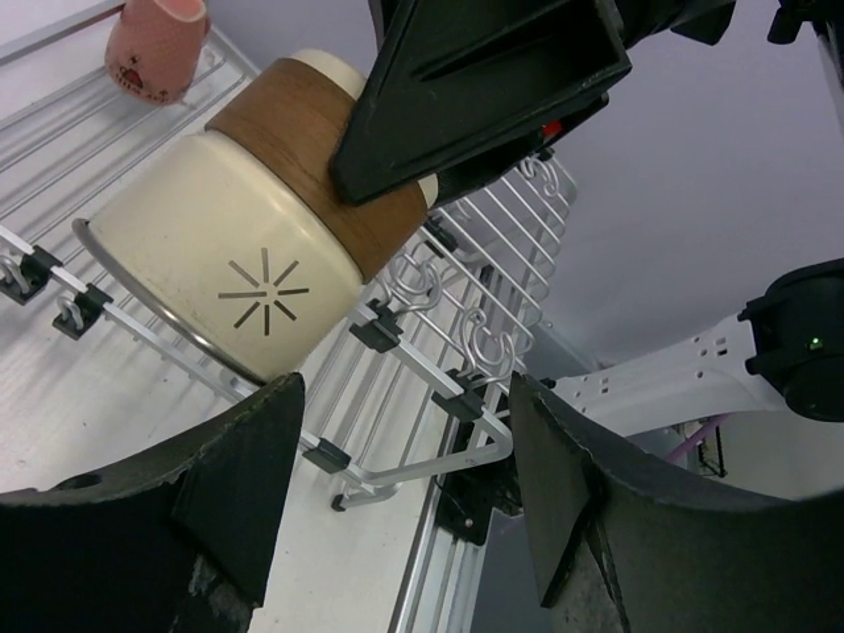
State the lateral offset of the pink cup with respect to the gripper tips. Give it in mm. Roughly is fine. Maybe 205 mm left.
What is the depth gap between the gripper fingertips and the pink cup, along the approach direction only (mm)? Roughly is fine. The pink cup is 353 mm ahead.
